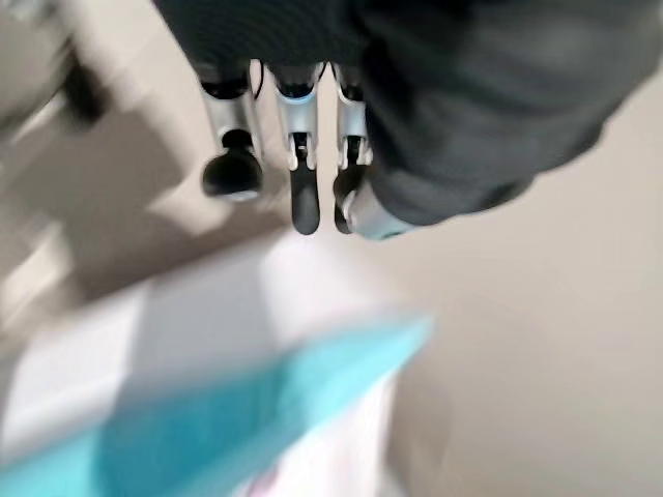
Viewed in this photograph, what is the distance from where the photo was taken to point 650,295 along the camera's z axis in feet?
0.982

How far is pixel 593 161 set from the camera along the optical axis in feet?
1.008

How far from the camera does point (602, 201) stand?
31.1cm

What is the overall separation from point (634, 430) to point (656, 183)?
25.7cm

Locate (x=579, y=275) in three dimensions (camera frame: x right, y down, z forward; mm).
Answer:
(271, 3, 345)

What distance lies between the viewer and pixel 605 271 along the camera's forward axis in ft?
1.064

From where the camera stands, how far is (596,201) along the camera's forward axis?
315 mm

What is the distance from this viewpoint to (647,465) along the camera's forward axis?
0.339 metres

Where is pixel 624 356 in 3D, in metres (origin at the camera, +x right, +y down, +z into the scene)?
(0.306, 0.086, 0.331)

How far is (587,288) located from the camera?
0.342 m

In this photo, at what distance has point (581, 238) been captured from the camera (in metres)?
0.334

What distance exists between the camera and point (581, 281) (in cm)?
34.5

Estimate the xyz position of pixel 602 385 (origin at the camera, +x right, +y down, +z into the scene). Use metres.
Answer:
(0.305, 0.125, 0.356)
